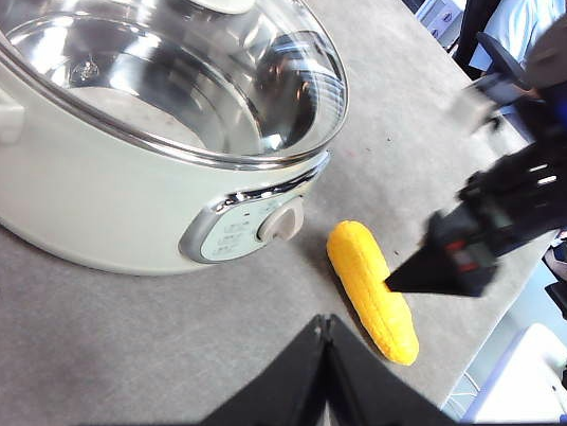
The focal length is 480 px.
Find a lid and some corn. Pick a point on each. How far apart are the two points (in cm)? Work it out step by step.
Lid: at (149, 58), depth ~ 40.1 cm
Corn: at (353, 251), depth ~ 42.4 cm
Gap across the image ~ 23.5 cm
Depth gap = 42.4 - 40.1 = 2.3 cm
Straight-line distance = sqrt(gap across the image**2 + depth gap**2) = sqrt(23.5**2 + 2.3**2) = 23.6 cm
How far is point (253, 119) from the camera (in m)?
0.415
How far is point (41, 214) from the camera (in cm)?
26.5
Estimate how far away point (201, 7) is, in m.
0.261
